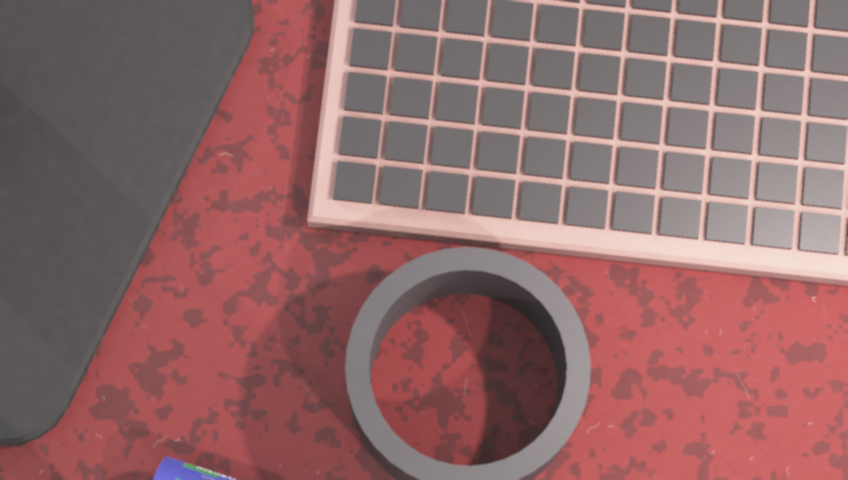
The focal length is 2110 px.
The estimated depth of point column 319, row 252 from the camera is 86.9cm.
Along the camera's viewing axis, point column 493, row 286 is 84.2cm out.
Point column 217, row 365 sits 85.8cm from the camera.
